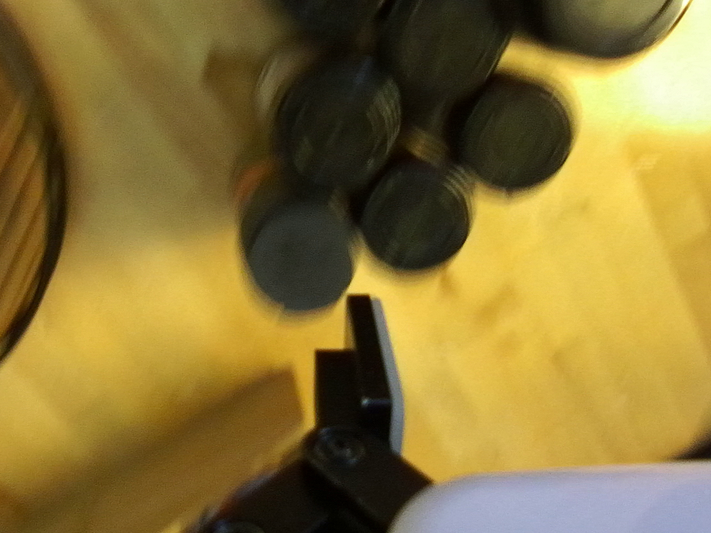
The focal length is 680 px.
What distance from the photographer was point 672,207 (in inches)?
15.92

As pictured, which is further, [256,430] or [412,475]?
[256,430]

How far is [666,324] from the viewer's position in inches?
17.15

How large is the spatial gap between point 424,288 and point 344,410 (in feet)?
0.892

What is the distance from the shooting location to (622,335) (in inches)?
17.00

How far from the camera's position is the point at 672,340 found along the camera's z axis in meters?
0.442

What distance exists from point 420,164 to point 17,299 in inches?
7.95

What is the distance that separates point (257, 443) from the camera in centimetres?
34.5

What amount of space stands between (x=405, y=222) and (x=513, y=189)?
4.2cm

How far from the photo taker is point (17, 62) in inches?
11.01

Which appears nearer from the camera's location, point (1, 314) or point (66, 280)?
point (1, 314)

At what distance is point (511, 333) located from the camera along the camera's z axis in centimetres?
41.3

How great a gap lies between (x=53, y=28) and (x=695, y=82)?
0.325 metres

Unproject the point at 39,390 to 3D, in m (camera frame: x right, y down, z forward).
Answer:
(-0.176, 0.069, 0.361)

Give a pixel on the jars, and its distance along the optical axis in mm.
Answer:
(300, 250), 243 mm

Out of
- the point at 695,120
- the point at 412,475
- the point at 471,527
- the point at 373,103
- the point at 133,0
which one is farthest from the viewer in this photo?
the point at 695,120

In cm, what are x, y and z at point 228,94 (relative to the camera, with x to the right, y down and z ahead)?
(-6.1, -8.3, 32.5)

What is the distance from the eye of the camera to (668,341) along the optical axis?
1.449 ft
